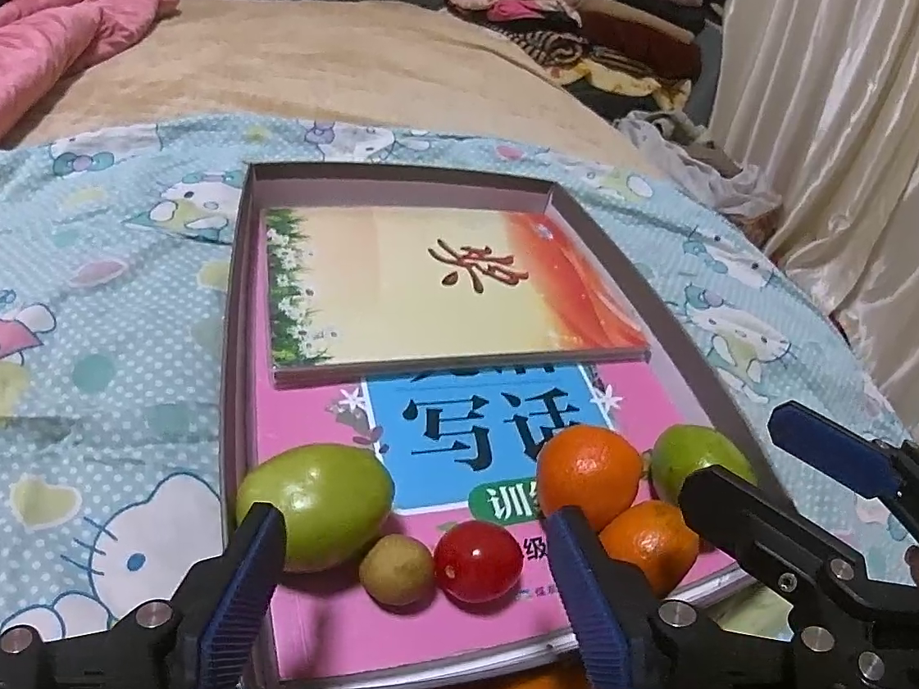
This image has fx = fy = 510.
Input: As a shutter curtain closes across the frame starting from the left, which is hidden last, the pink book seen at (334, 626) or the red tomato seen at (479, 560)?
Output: The red tomato.
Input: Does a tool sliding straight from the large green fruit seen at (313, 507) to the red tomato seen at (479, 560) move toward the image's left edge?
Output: No.
